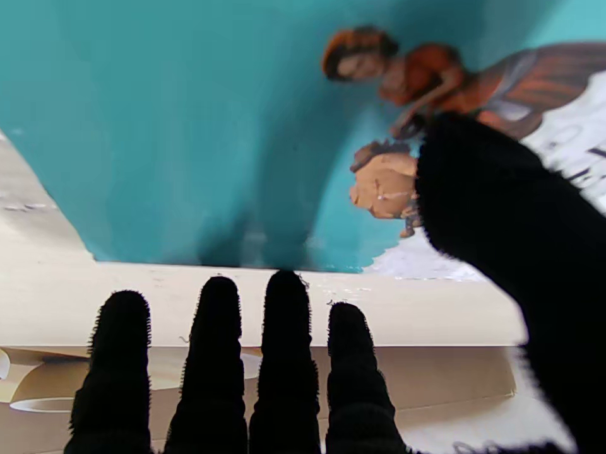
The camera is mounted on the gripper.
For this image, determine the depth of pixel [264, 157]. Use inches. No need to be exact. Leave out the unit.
4

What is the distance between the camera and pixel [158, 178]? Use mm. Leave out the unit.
102

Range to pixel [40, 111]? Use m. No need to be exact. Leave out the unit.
0.08

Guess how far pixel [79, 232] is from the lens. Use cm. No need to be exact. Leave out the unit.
13

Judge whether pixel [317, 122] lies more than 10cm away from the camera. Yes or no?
No

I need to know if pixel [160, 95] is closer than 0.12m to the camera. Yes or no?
Yes

